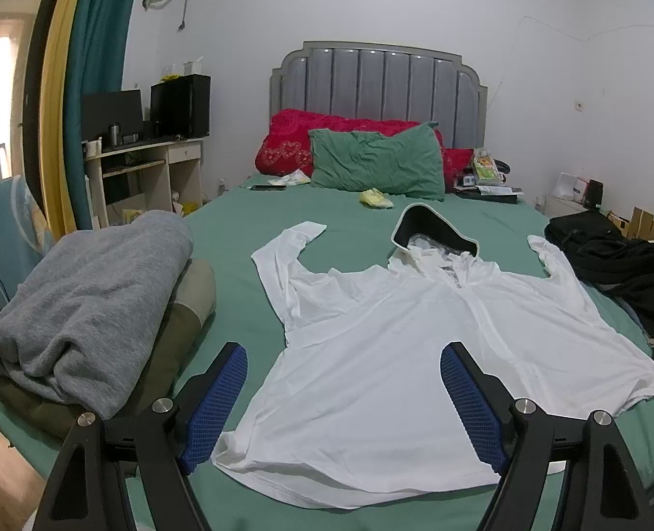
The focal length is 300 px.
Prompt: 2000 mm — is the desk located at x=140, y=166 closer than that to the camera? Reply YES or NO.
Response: YES.

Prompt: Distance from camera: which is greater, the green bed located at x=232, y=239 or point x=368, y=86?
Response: point x=368, y=86

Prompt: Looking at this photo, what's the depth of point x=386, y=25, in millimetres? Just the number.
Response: 1441

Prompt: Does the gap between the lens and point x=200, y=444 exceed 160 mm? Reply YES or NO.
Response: NO.

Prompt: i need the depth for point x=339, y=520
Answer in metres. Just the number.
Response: 0.170

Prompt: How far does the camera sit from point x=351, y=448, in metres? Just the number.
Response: 0.224

